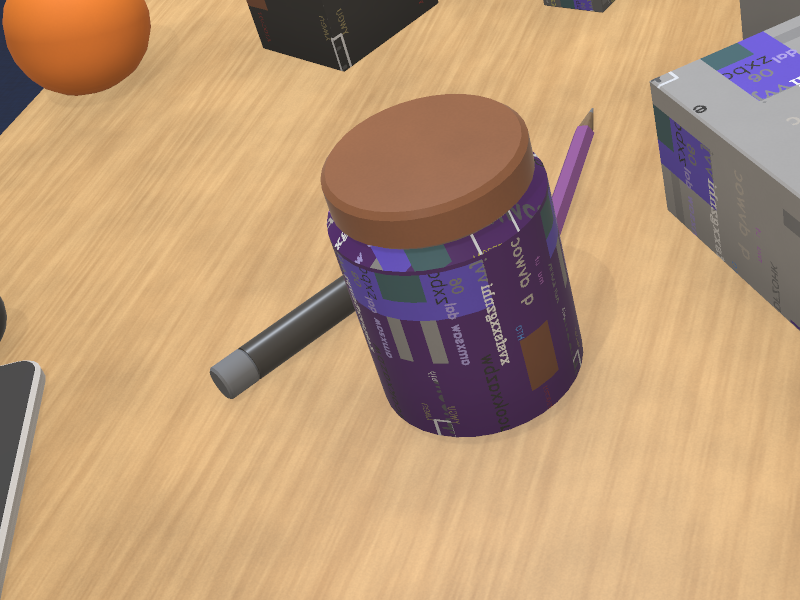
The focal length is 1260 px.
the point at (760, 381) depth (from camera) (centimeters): 44.0
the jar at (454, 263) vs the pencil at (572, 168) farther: pencil
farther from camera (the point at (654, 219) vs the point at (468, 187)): point at (654, 219)
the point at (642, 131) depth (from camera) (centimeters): 57.2
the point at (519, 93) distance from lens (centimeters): 62.3
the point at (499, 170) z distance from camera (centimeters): 39.3
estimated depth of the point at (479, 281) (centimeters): 40.2
